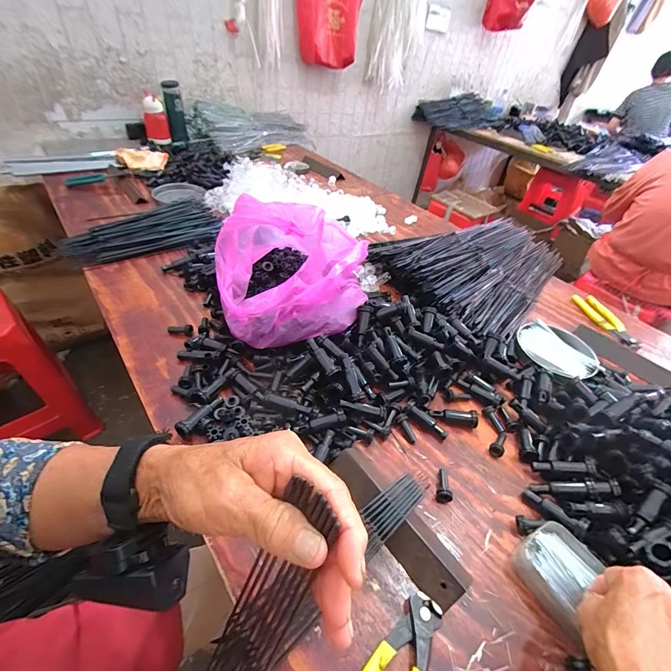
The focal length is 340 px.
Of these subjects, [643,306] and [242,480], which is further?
[643,306]

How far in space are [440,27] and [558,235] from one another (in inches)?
58.95

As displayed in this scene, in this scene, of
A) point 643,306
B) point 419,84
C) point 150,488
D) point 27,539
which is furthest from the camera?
point 419,84

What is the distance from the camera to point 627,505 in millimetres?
388

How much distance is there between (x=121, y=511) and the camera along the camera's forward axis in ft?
0.739

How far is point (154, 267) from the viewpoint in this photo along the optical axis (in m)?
0.696

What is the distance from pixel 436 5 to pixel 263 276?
2.104 m

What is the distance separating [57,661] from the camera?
1.254 feet

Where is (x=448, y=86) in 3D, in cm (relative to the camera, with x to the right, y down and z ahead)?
(71.8, -158.9, 218.6)

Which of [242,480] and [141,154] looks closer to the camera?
[242,480]

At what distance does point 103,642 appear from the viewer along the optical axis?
1.341 feet

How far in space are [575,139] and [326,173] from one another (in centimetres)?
166.0

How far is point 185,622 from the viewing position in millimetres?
466

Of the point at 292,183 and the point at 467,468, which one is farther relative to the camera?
the point at 292,183

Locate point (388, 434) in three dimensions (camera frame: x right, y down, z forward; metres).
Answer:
(0.070, 0.132, 0.456)

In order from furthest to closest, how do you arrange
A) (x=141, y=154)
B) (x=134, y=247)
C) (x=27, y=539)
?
(x=141, y=154), (x=134, y=247), (x=27, y=539)

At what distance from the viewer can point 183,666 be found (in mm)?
784

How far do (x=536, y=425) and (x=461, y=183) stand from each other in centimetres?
251.0

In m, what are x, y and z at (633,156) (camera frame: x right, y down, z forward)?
(1.570, -0.944, 1.806)

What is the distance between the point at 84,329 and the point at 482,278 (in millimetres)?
1479

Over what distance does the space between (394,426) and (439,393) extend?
95 millimetres

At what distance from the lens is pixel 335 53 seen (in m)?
1.604

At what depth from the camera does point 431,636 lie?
1.003ft
